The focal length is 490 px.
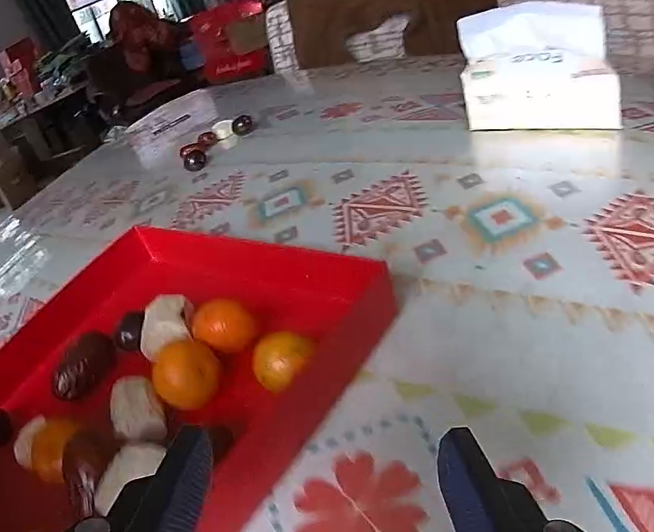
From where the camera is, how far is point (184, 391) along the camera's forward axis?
22.1cm

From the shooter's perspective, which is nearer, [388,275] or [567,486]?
[567,486]

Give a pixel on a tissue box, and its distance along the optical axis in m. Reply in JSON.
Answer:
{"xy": [541, 78], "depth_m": 0.359}

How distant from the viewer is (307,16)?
3.111 ft

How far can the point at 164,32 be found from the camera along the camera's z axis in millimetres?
3268

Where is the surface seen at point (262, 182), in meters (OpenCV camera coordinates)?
(-0.060, -0.079, 0.453)

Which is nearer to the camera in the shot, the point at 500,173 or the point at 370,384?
the point at 370,384

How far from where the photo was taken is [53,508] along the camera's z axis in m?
0.204

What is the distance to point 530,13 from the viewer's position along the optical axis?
36.1cm

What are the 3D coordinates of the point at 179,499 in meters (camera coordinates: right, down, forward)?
(-0.029, 0.045, 0.085)

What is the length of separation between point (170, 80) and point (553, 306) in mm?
3684

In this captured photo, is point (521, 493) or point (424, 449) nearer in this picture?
point (521, 493)

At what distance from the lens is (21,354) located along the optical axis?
0.988 feet

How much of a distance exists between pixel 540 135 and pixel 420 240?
0.582 feet

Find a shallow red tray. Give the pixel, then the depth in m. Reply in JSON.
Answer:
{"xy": [267, 260], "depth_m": 0.293}

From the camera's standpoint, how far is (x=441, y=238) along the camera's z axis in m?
0.303

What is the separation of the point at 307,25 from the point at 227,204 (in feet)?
2.269

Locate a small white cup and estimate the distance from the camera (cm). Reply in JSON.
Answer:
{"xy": [225, 133], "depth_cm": 59.9}

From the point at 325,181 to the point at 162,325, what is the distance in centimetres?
20.8

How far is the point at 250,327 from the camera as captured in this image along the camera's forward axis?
249mm
